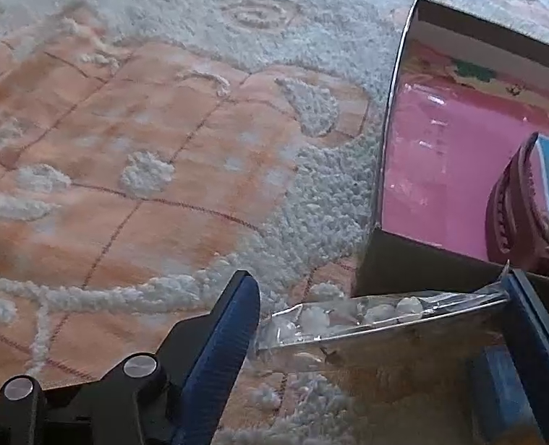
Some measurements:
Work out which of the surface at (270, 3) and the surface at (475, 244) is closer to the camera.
surface at (475, 244)

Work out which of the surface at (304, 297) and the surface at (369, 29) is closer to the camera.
surface at (304, 297)

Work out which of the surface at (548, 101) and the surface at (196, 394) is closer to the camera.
surface at (196, 394)

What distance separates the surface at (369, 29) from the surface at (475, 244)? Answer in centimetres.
20.6

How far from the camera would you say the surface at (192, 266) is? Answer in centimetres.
16.3

